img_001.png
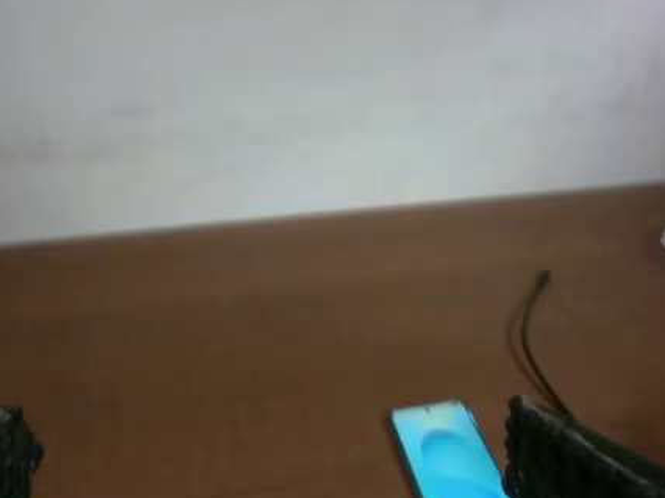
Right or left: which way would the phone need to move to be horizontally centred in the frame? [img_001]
Left.
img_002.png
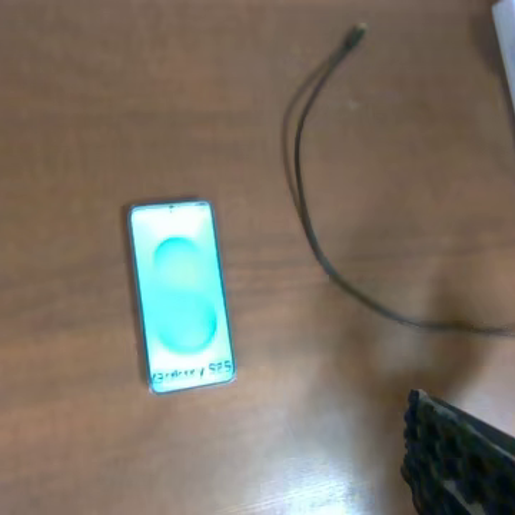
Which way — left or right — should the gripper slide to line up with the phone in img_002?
Left.
